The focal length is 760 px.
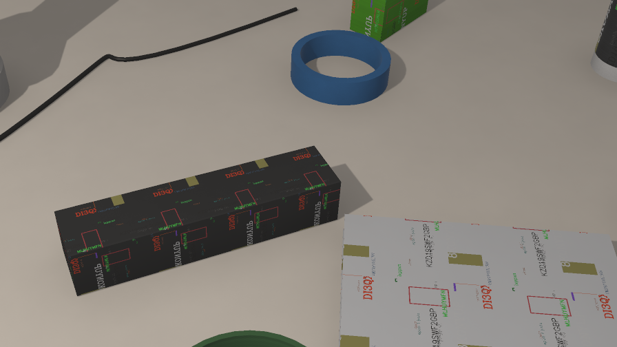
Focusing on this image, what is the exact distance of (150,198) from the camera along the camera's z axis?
521 mm

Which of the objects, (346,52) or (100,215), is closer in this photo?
(100,215)

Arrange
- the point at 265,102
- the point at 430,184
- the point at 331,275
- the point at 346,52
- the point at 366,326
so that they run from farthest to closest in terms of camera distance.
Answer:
the point at 346,52 → the point at 265,102 → the point at 430,184 → the point at 331,275 → the point at 366,326

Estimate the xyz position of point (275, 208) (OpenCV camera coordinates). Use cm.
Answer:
(-2.3, 2.5, 53.3)

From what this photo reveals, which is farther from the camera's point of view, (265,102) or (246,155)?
(265,102)

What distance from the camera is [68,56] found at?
0.724 m

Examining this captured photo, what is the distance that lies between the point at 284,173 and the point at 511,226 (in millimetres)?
168

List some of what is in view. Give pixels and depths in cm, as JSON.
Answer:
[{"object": "box", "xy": [195, 217], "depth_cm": 50.9}]

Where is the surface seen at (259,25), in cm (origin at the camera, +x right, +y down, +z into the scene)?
(-5.1, -15.2, 78.5)

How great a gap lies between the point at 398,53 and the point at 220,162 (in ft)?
0.793

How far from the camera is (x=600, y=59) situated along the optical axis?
73.7cm

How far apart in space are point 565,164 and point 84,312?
1.307 ft

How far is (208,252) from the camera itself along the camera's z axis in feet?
1.742

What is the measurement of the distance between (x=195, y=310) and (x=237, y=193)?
3.36 inches

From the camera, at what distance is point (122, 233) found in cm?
49.4

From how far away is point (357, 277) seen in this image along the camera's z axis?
1.662 feet

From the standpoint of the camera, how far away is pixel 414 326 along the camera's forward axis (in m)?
0.477

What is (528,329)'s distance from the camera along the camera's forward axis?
1.576 feet
